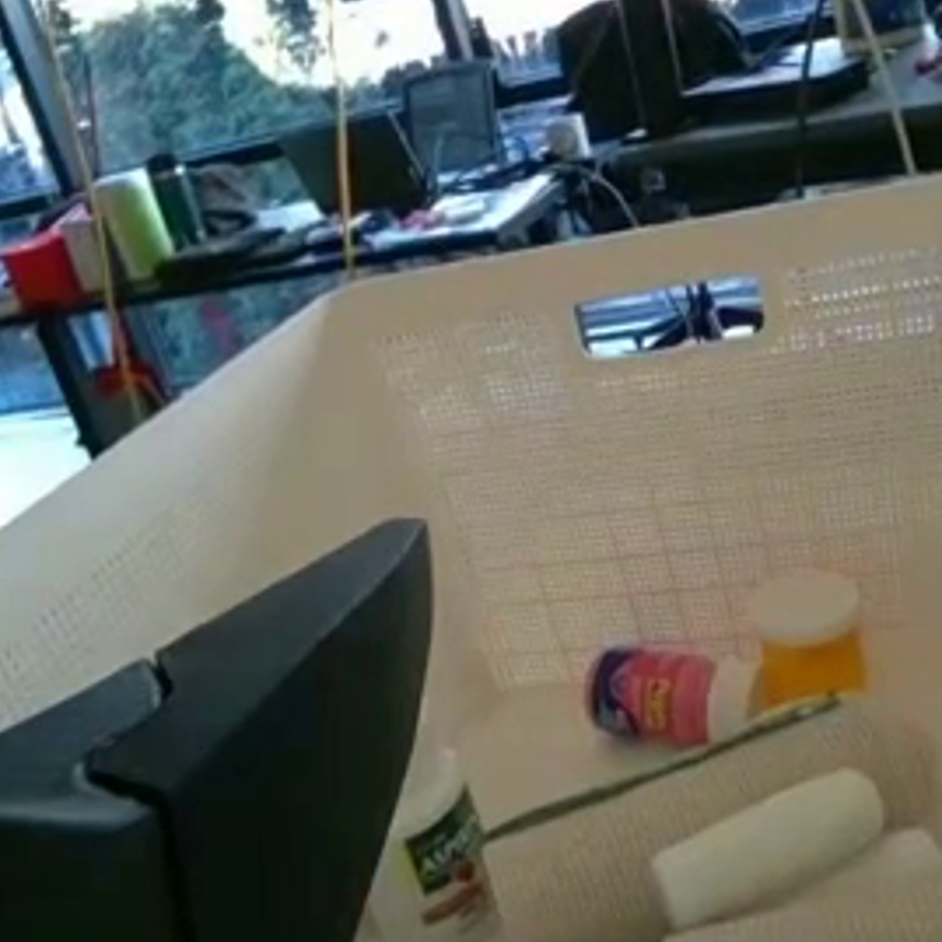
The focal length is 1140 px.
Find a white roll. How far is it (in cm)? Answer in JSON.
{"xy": [765, 842], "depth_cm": 37.4}
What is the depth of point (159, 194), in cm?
240.1
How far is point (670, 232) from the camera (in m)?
0.465
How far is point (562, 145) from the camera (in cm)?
243.6
